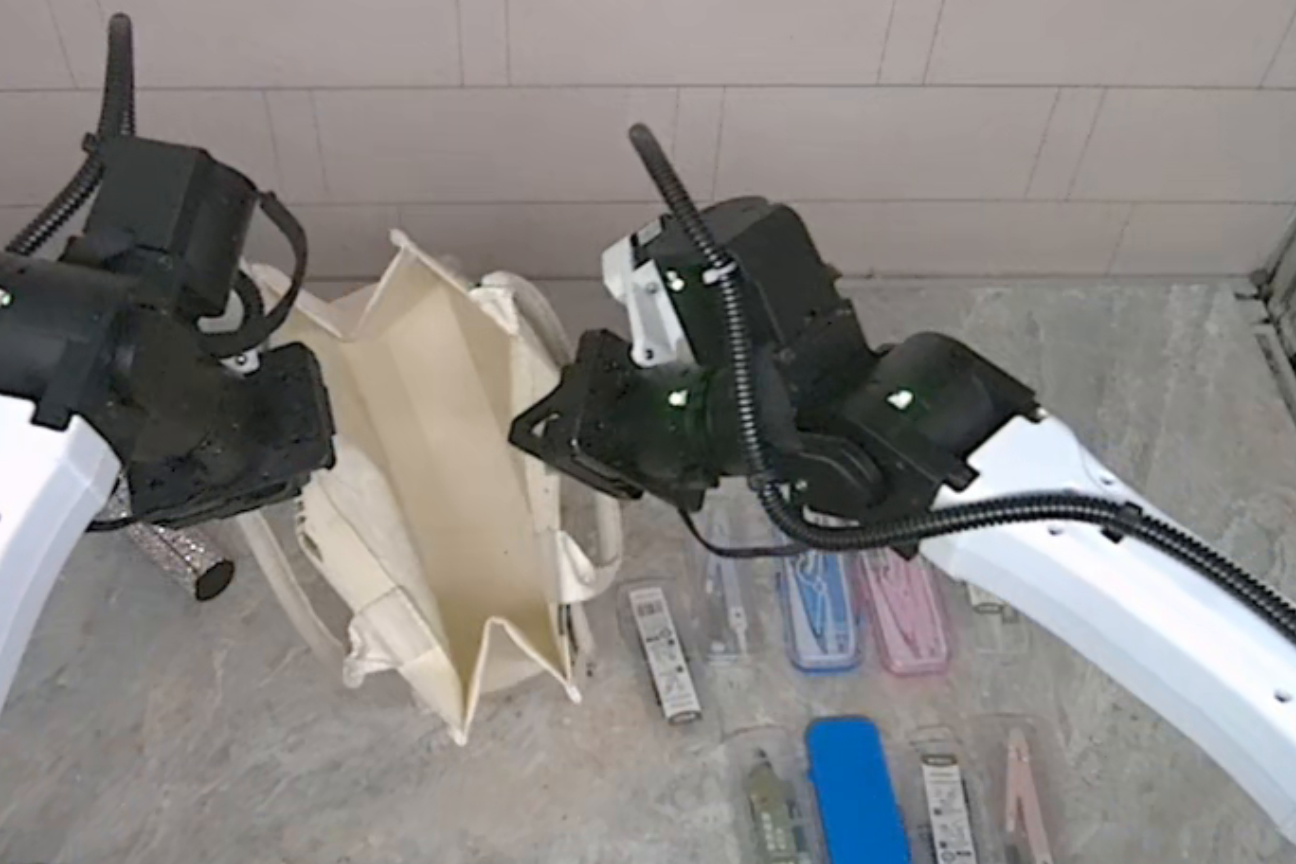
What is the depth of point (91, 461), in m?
0.492
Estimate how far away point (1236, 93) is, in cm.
110.0
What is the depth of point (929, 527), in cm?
53.5
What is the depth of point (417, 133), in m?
1.133
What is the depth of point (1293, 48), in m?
1.065
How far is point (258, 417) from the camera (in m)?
0.639
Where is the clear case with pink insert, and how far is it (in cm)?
(1031, 857), 88.1 cm
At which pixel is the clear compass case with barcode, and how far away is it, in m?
(954, 791), 0.903 m
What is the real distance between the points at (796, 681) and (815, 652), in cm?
2.4
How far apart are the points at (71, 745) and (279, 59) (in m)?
0.522
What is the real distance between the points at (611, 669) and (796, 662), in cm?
13.1
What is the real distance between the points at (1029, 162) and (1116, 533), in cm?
71.8
